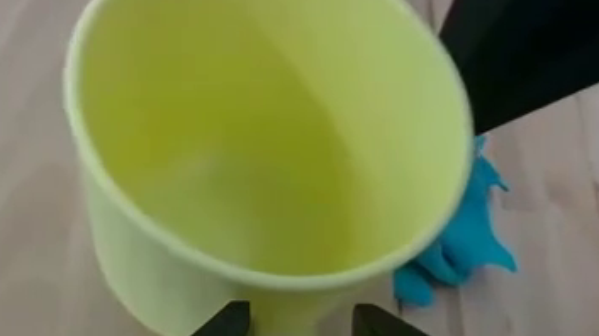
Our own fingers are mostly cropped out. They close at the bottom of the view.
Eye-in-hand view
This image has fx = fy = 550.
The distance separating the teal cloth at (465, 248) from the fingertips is 0.280 m.
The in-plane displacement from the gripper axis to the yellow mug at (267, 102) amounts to 0.007 m left and 0.036 m up.
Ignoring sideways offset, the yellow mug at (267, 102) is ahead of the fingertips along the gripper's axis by 0.057 m.
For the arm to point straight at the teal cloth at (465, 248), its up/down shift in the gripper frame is 0.079 m down.
